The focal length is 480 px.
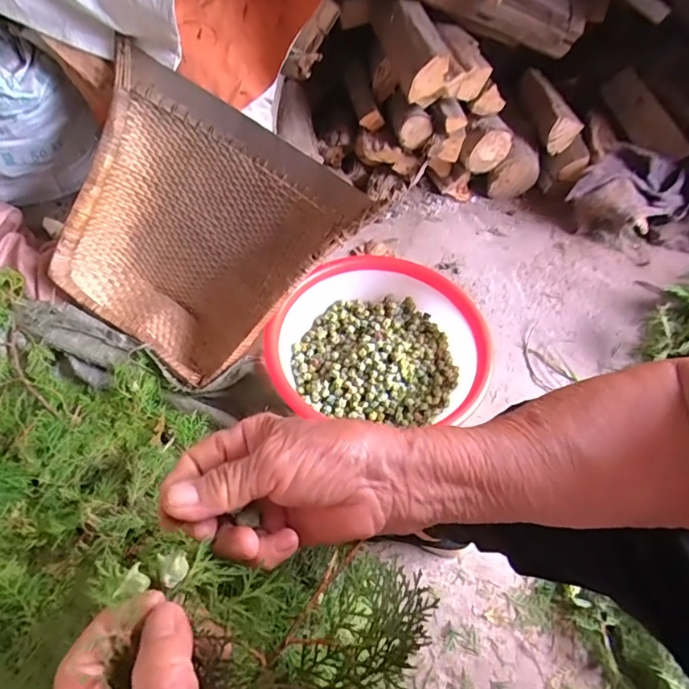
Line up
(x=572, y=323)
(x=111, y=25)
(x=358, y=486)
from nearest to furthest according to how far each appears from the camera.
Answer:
(x=358, y=486), (x=111, y=25), (x=572, y=323)

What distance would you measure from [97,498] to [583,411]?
1.989ft

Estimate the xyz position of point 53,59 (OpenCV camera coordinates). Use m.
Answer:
(-0.482, -0.472, 0.783)

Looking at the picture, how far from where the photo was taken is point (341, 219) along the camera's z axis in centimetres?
72.5

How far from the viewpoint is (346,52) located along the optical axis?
3.388 ft

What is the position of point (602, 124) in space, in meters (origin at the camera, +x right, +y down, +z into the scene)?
(0.579, -0.494, 1.075)

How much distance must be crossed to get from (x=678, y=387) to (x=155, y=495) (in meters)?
0.600

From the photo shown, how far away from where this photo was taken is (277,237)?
0.804 m

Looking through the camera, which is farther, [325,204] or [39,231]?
[39,231]

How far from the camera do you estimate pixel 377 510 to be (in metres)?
0.243

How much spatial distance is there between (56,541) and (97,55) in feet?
2.349

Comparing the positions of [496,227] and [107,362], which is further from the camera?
[496,227]

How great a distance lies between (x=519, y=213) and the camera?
1106 millimetres

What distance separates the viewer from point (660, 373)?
0.277 meters

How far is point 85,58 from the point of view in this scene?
0.743 meters

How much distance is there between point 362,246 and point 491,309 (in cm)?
29.8

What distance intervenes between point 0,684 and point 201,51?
878 mm

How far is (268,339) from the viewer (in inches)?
29.23

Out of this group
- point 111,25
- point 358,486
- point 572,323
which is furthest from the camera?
point 572,323

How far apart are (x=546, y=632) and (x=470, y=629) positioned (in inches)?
4.04

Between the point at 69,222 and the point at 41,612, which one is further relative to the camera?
the point at 69,222

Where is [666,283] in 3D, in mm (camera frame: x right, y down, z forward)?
(679, -129, 1015)

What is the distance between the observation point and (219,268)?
858 millimetres
